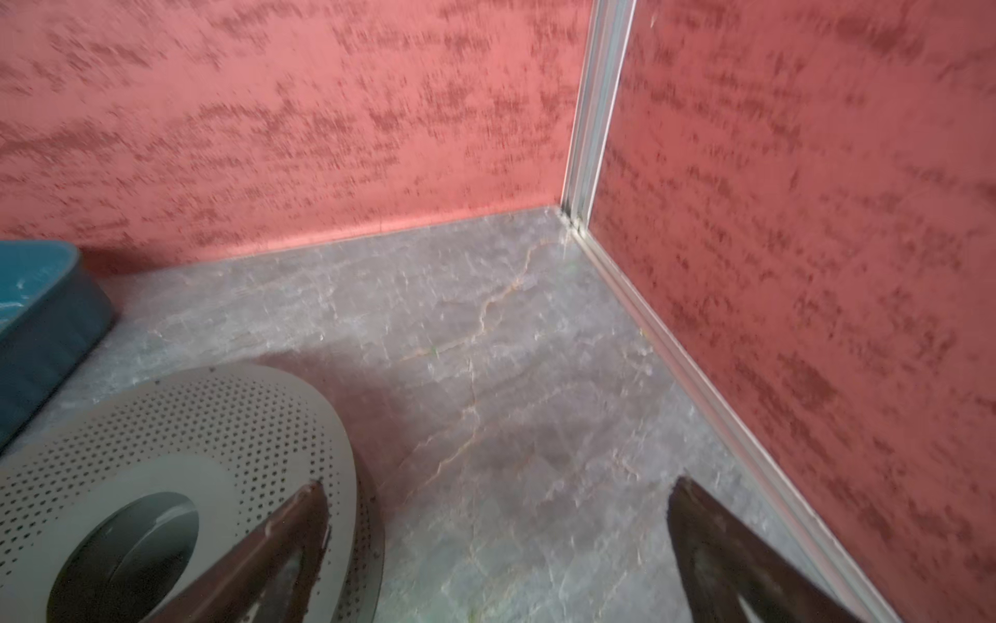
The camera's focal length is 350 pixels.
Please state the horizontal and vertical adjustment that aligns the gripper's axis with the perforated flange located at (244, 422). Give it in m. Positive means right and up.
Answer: (-0.140, -0.060)
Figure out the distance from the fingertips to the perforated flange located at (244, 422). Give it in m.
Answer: 0.176
